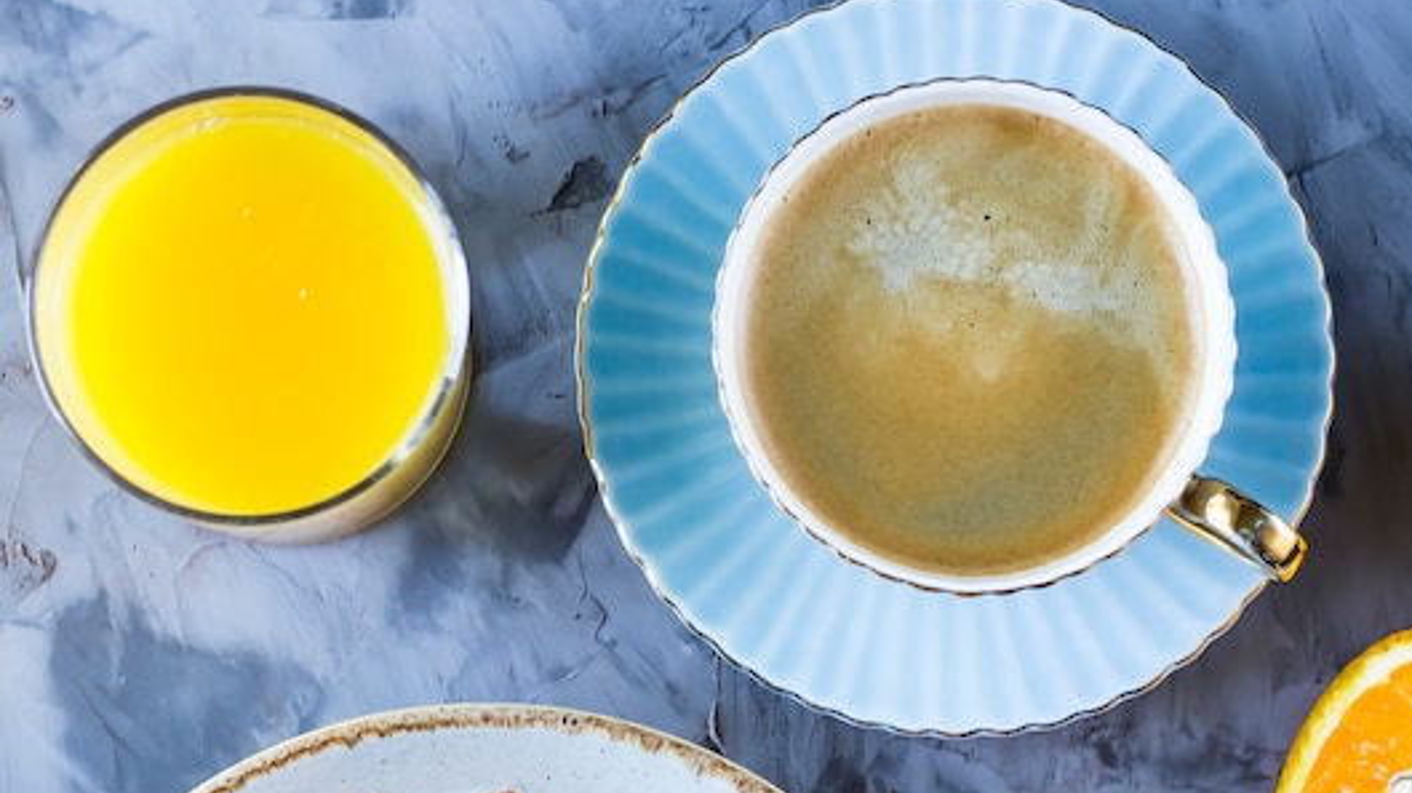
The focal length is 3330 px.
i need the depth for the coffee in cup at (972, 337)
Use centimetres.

55.2 centimetres.

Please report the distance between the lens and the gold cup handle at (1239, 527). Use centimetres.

53.6 centimetres.

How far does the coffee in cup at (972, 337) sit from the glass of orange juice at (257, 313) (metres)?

0.125 metres.

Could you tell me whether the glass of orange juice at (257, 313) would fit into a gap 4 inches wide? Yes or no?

Yes.

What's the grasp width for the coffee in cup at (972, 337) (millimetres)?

85 millimetres.

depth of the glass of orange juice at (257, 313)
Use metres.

0.576 metres.

